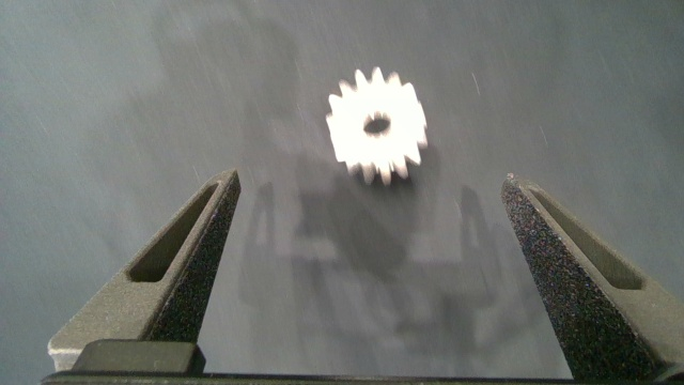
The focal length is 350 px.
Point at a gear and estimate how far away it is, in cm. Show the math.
Position in the image: (376, 119)
Edges: (332, 137), (423, 114)
Size in pixels = √((423 - 332)² + (137 - 114)²) = 94 px
True size ≈ 4.1 cm
Depth = focal length · true size / size in pixels = 350 · 4.1 / 94 = 15.3 cm
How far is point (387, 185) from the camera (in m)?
0.176
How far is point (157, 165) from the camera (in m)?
0.173
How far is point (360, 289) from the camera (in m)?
0.177
